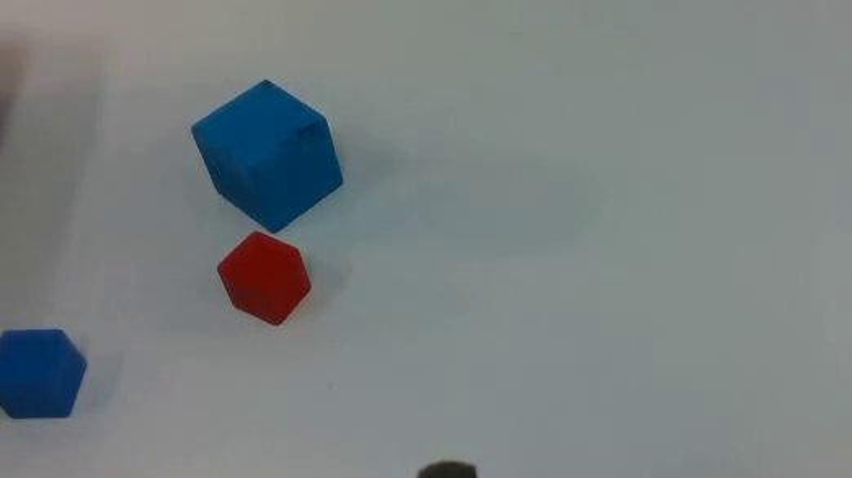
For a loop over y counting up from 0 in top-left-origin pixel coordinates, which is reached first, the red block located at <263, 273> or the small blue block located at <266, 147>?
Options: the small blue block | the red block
the small blue block
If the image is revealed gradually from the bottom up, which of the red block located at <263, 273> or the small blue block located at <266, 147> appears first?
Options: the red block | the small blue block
the red block
